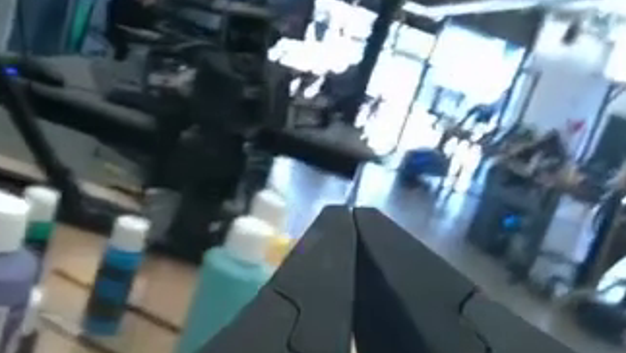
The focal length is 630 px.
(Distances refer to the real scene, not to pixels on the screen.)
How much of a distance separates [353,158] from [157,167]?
14.30 inches

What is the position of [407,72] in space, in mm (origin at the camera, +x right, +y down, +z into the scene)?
(782, -860, 5200)

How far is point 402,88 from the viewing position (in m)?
5.23

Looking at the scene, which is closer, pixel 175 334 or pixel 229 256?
pixel 229 256

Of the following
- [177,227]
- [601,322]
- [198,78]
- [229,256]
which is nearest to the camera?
[229,256]

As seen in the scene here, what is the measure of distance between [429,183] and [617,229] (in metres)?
1.46

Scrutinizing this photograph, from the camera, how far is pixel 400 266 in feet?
0.27

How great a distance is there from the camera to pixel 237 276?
0.40m

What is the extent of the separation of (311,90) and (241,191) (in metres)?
0.17

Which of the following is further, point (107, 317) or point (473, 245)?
point (473, 245)

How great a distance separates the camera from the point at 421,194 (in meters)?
5.25

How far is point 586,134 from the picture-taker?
4.98 metres

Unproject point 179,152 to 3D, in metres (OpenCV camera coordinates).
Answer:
(-0.159, -0.029, 0.740)

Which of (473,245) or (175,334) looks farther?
(473,245)

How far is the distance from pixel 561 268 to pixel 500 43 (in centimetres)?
182.6

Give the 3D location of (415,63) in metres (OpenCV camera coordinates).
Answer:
(0.843, -0.936, 5.178)

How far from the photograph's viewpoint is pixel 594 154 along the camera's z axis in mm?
4630

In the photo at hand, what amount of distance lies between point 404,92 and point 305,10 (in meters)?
4.17

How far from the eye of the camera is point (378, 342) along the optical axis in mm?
83

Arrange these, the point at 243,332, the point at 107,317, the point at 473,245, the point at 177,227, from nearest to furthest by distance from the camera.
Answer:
1. the point at 243,332
2. the point at 107,317
3. the point at 177,227
4. the point at 473,245

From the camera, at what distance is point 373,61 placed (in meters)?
1.67

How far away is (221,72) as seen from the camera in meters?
0.56
